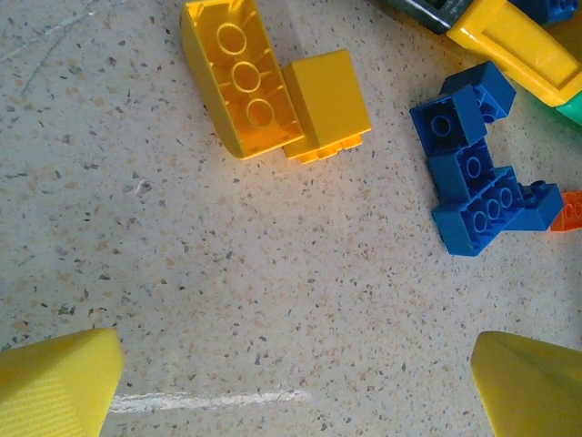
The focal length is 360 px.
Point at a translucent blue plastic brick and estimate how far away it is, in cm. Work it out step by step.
Location: (449, 125)
Edge pixels: (439, 96), (459, 148)
Size in pixels = sqrt((459 - 439)**2 + (148 - 96)**2) = 56 px
Actual size ~ 3.3 cm
Distance = focal length * actual size / size in pixels = 360 * 3.3 / 56 = 21.2 cm
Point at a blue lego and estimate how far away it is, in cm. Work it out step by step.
Location: (494, 90)
Edge pixels: (459, 73), (511, 106)
Size in pixels = sqrt((511 - 459)**2 + (106 - 73)**2) = 62 px
Actual size ~ 3.8 cm
Distance = focal length * actual size / size in pixels = 360 * 3.8 / 62 = 22.1 cm
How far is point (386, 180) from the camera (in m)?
0.212
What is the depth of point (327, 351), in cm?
19.2
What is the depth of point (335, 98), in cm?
15.7
